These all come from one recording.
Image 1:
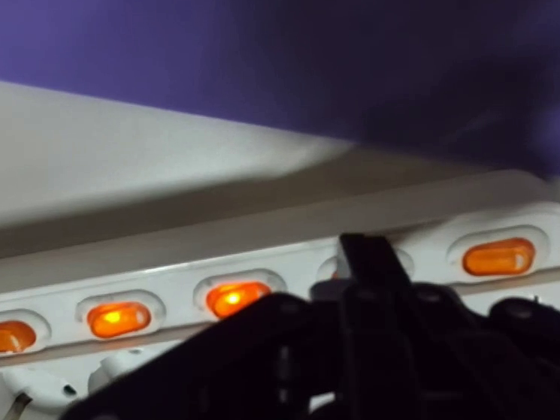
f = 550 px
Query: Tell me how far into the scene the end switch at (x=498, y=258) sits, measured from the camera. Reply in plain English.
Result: Roughly 17.8 cm from the viewpoint.
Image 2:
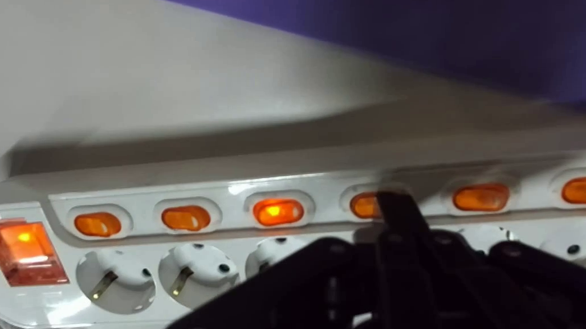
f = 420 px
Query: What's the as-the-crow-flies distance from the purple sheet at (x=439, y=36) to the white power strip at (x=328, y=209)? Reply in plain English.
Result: Roughly 8.9 cm in a straight line.
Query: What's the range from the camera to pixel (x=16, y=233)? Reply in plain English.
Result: I'd estimate 19.3 cm.
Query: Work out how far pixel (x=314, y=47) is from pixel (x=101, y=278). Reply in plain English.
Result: Roughly 15.1 cm.
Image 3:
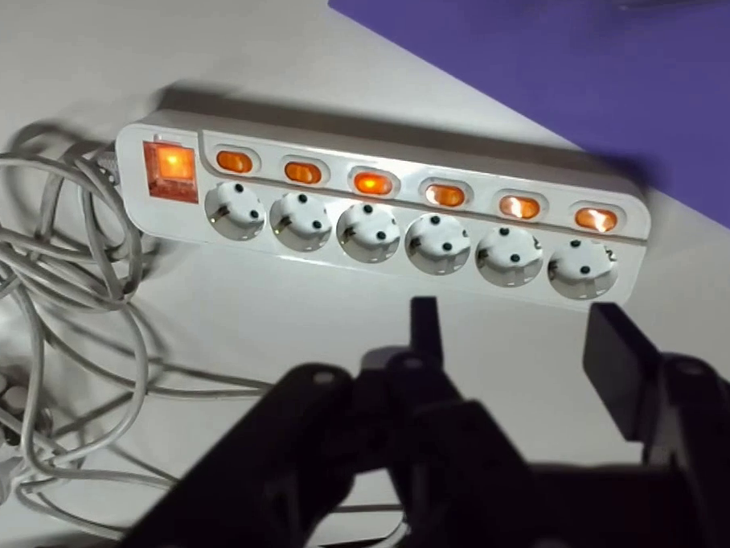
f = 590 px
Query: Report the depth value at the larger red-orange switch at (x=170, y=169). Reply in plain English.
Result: The camera is 35.5 cm from the larger red-orange switch at (x=170, y=169).
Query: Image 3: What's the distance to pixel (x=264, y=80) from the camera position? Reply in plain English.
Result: The depth is 36.1 cm.
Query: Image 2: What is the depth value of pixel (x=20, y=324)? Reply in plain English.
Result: 21.5 cm, roughly.
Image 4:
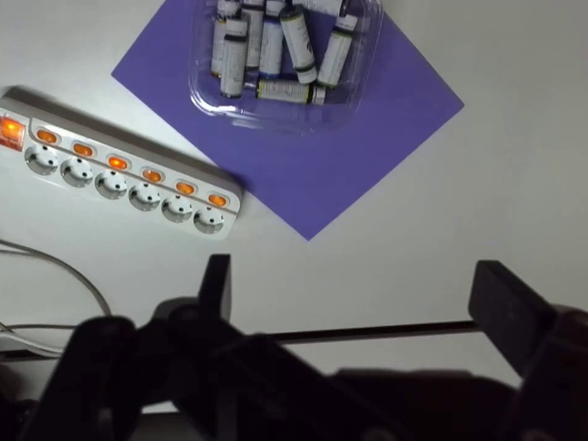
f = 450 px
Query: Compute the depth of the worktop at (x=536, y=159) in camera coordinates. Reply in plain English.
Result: That's 59.6 cm.
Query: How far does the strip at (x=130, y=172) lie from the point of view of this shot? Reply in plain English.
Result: 53.6 cm or so.
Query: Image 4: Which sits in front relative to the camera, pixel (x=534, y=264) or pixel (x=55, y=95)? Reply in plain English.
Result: Going with pixel (x=55, y=95).
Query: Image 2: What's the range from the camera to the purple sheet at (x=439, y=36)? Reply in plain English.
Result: It's roughly 17.8 cm from the lens.
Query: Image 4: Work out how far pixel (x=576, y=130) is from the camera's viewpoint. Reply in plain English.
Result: I'd estimate 58.0 cm.
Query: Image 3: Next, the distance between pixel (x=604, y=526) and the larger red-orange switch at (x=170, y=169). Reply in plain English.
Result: Just about 32.5 cm.
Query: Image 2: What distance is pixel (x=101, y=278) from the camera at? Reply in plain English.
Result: It's about 20.9 cm away.
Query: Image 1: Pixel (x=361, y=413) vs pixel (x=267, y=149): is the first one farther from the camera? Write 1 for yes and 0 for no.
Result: 0
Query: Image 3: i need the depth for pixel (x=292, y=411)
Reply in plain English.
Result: Depth: 10.8 cm.
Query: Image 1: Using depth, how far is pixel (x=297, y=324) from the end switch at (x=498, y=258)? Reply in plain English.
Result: Around 9.1 cm.
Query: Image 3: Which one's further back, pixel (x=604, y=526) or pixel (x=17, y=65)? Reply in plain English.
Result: Pixel (x=17, y=65) is the farther one.
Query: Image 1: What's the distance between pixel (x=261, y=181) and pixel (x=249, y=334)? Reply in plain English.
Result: Around 10.2 cm, point to point.
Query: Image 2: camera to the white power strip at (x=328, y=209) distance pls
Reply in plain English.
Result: Looks like 17.2 cm.
